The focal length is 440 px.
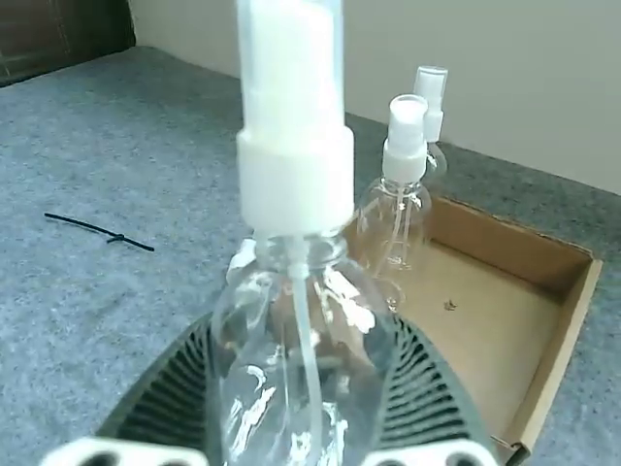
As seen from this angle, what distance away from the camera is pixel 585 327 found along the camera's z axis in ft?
0.958

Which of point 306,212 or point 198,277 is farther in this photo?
point 198,277

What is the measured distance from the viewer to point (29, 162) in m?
0.428

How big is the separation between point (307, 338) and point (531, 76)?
40.8 centimetres

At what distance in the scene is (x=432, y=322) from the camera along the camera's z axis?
0.291 metres

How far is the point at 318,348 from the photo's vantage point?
9.7 centimetres

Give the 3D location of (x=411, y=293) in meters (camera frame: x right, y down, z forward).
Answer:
(0.064, 0.043, 0.310)

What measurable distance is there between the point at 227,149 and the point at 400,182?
0.276 metres

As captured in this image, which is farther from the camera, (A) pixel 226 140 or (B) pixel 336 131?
(A) pixel 226 140

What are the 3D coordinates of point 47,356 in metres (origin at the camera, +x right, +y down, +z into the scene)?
(-0.165, 0.074, 0.263)

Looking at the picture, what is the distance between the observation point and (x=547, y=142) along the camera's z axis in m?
0.430

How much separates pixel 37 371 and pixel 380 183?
0.227 m

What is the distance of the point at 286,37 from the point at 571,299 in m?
0.278

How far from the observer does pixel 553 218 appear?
1.257ft

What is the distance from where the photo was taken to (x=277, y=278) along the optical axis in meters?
0.094

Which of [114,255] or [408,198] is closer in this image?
[408,198]

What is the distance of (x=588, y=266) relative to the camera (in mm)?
285

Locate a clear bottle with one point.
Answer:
(296,331)
